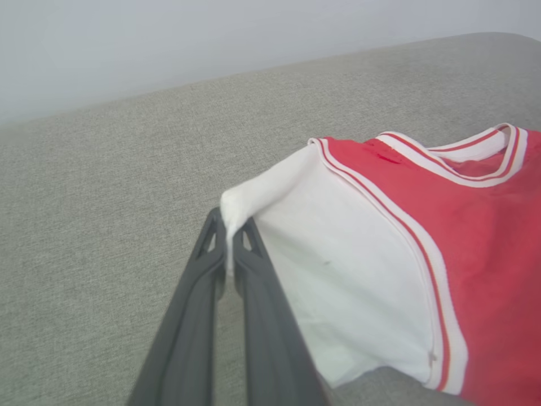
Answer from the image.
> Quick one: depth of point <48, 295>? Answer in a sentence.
It's 0.176 meters away.
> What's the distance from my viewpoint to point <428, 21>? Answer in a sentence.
It's about 0.607 meters away.
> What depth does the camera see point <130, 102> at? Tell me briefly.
0.317 meters or so.
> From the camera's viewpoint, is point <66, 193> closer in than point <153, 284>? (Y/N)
N.
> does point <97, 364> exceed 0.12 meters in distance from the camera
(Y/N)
Y.
